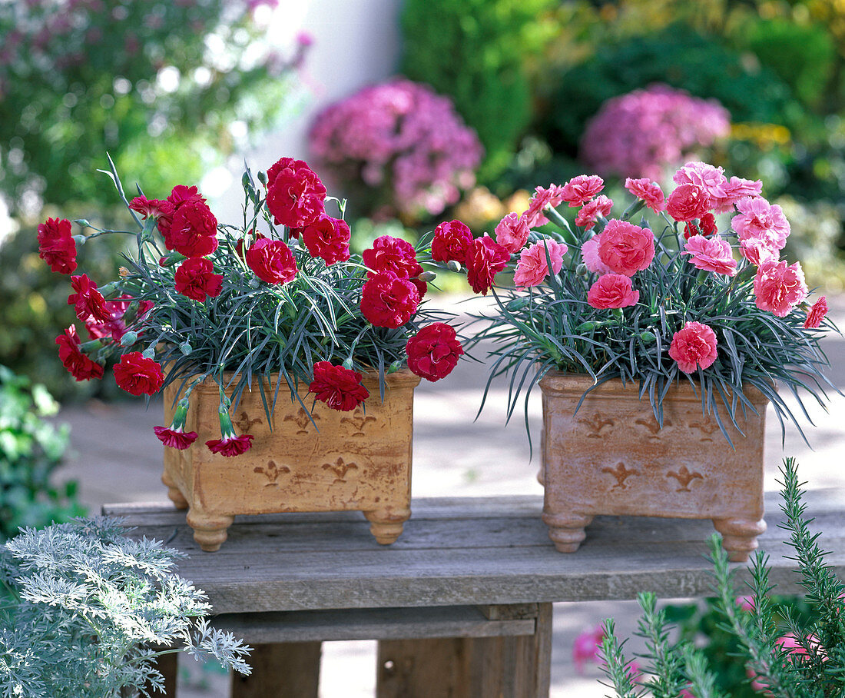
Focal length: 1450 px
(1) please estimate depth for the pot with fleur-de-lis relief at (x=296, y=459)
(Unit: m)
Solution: Roughly 1.198 m
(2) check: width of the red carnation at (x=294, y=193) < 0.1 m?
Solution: Yes
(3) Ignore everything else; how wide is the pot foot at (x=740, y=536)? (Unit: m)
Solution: Roughly 0.037 m
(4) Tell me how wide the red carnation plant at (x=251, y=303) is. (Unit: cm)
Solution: Roughly 30.2 cm
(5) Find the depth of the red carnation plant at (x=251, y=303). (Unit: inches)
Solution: Roughly 46.2 in
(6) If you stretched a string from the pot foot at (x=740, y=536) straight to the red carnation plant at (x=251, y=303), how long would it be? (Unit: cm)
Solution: Roughly 45.2 cm
